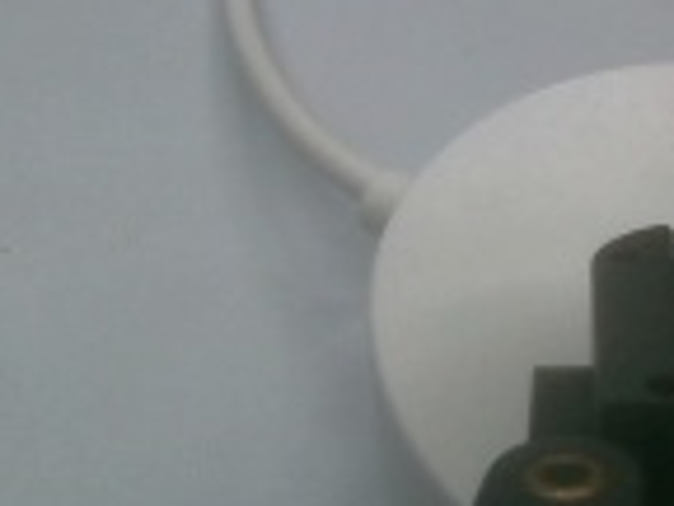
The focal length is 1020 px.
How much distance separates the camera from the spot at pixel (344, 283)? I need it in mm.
177 mm.
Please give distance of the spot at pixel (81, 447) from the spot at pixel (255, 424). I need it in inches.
1 in.
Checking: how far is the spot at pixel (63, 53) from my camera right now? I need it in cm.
23 cm.
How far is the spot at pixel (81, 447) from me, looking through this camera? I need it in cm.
16 cm.
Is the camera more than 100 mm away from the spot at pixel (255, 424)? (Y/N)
Y.
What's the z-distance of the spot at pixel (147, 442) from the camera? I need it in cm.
16 cm.
